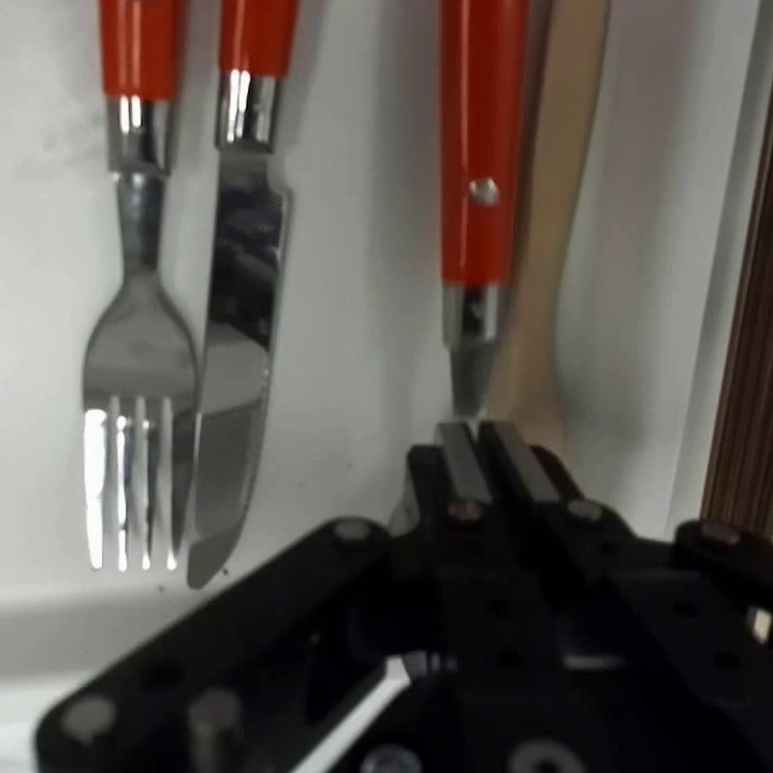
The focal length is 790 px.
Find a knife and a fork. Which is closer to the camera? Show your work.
Knife: at (254, 62), depth ≈ 14.5 cm
Fork: at (140, 379), depth ≈ 17.2 cm
Depths: 14.5 < 17.2
Answer: knife
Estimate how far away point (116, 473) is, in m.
0.183
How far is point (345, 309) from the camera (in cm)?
17.6
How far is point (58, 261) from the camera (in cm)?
16.5
